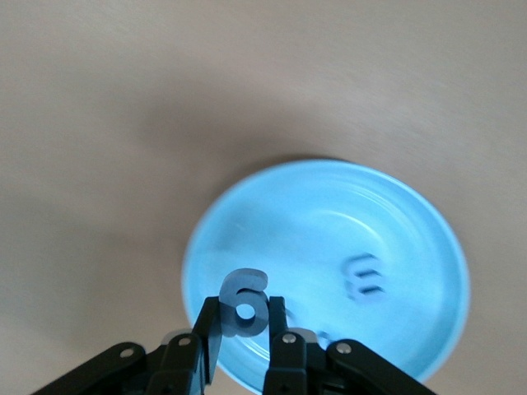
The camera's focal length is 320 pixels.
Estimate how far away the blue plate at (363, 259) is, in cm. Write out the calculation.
Real size ≈ 18.7 cm
Opposite edges: (199, 224), (469, 293)
Size in the image = √((469 - 199)² + (293 - 224)²) = 279 px
Distance from the camera = focal length × real size / size in the image = 320 × 18.7 / 279 = 21.4 cm
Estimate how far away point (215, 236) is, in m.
0.236
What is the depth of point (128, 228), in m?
0.257
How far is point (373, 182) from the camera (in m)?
0.211
